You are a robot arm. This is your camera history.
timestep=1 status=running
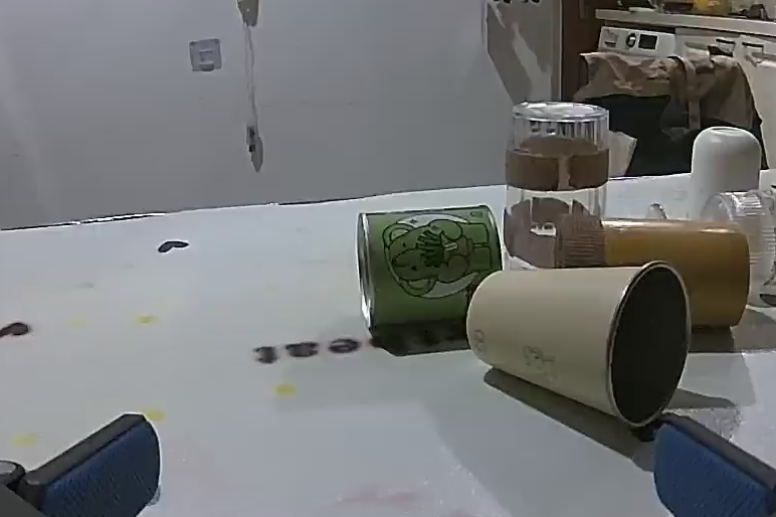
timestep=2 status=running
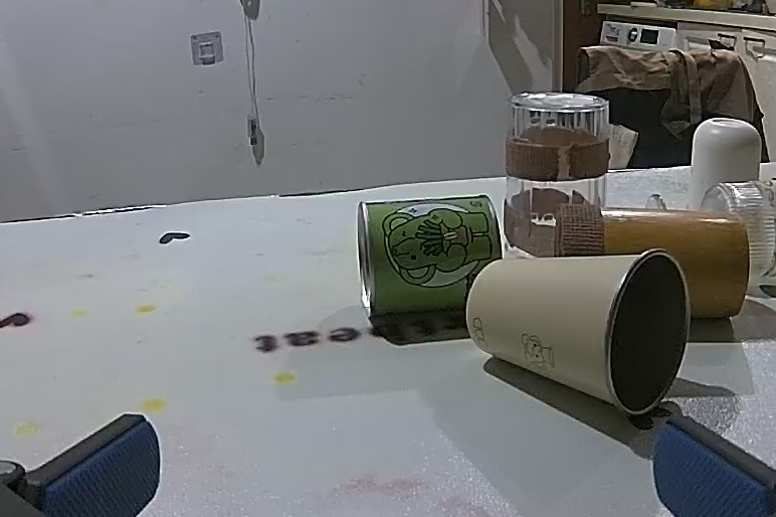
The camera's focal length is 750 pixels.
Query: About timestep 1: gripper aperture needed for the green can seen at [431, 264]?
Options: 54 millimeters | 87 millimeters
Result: 87 millimeters
